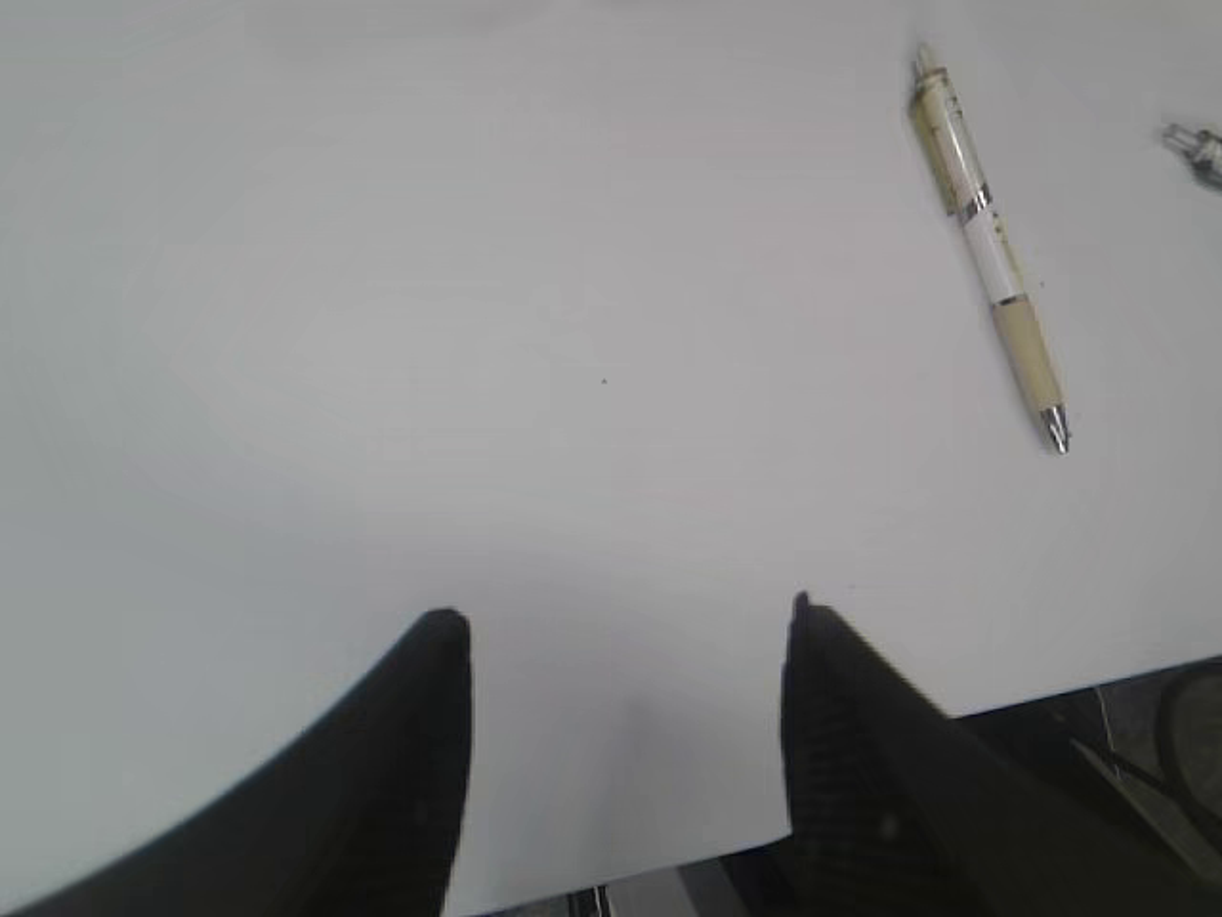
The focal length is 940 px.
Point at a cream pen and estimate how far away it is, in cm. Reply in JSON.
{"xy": [988, 239], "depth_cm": 32.1}
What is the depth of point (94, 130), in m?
0.304
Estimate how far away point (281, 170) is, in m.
0.309
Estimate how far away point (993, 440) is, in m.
0.324
